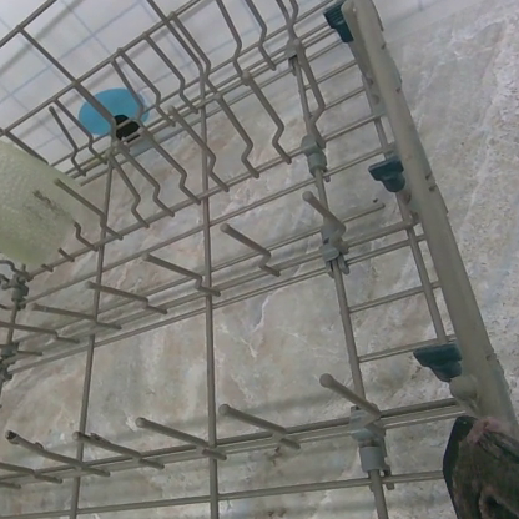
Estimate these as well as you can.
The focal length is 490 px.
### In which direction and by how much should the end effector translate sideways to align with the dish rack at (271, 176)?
53 mm to the right to line up with the dish rack at (271, 176).

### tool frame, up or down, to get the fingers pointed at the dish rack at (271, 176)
In the gripper's frame, pointing straight at the dish rack at (271, 176) requires the gripper to move down.

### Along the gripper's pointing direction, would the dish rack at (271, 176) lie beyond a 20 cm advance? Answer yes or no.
yes

